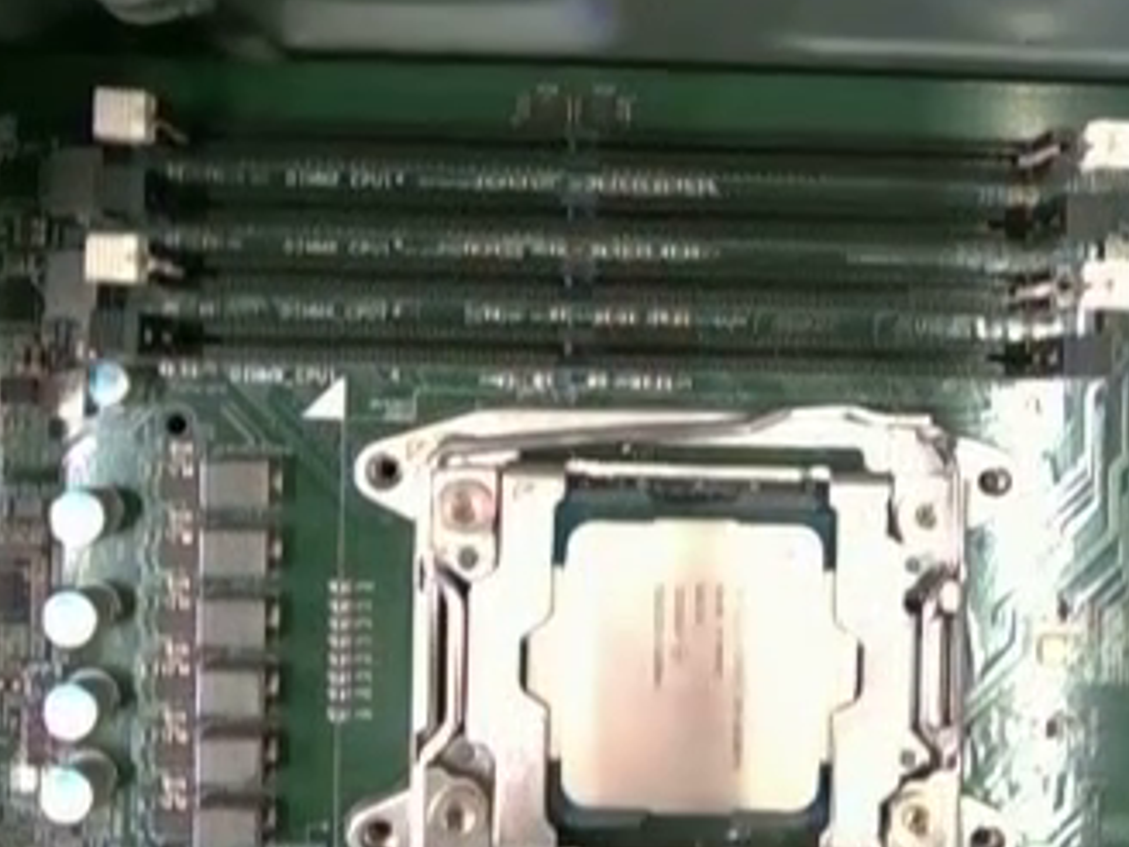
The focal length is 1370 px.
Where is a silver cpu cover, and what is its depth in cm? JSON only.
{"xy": [693, 659], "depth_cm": 20.3}
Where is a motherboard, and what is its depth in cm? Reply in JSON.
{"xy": [342, 528], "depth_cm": 20.9}
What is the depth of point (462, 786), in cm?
20.3
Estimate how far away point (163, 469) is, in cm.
20.8
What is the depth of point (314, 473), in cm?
20.9
